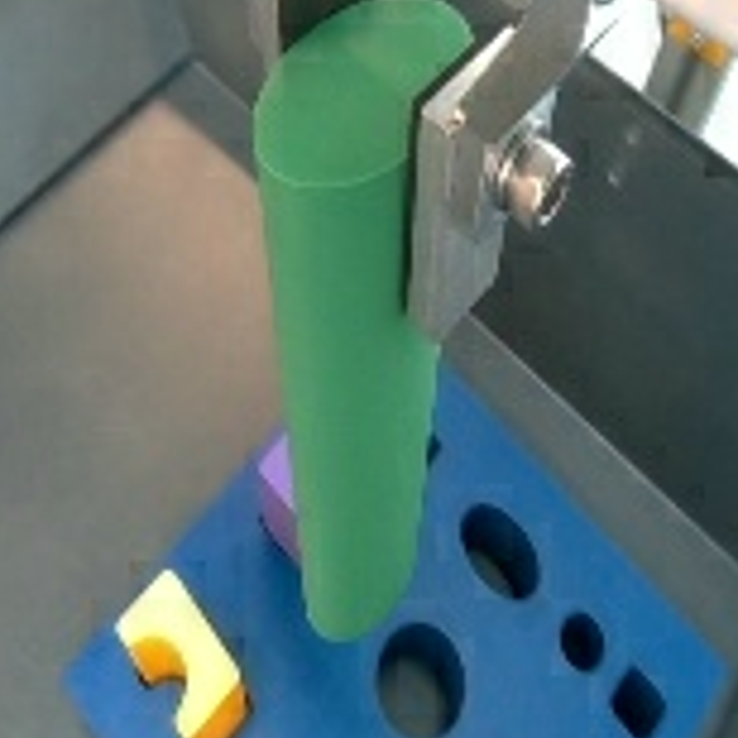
The surface at 160,265 is less than 20 centimetres from camera, true? True or false?
=> False.
Is the surface at 59,246 set back farther from the camera than the surface at 165,587? True or false?
=> True.
Is the surface at 203,658 set back farther from the camera than the surface at 730,529? True or false?
=> False.
Is it more than 74 centimetres from the camera to the surface at 227,673? True or false?
=> False.
I need the actual distance from the surface at 198,682 to the surface at 160,265, not the on-screen one. Reply in plain English.
=> About 25.7 centimetres.
